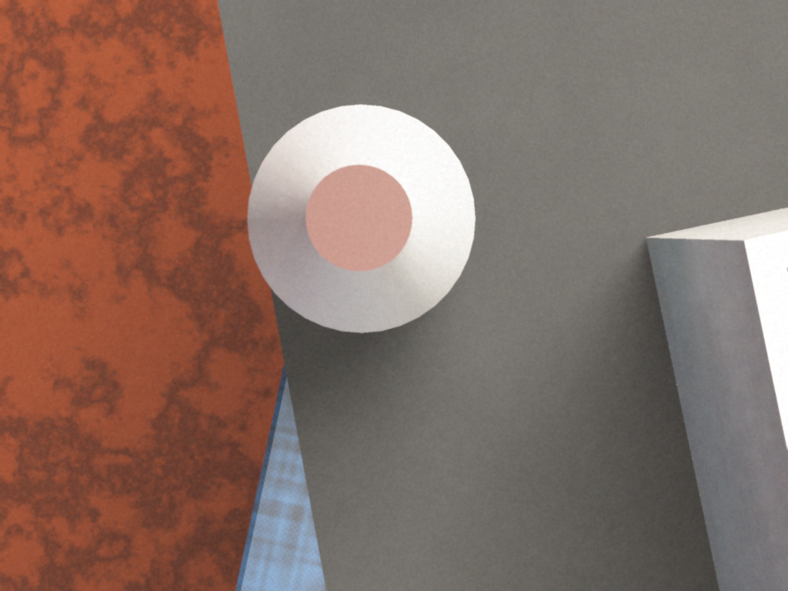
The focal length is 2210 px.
the depth at the bottle located at [361, 218], in m?
Its depth is about 0.618 meters.
the depth at the point at [675, 296], in m?
Its depth is about 0.758 meters.
the depth at the point at [152, 304], in m?
Its depth is about 1.544 meters.
the depth at the point at [212, 589], in m?
Its depth is about 1.550 meters.
the depth at the point at [508, 291], in m?
Its depth is about 0.807 meters.
the depth at the point at [355, 42], in m?
Its depth is about 0.804 meters.
How much distance lies between the point at [355, 42] and the bottle located at [361, 218], point to point, in m?
Approximately 0.199 meters.
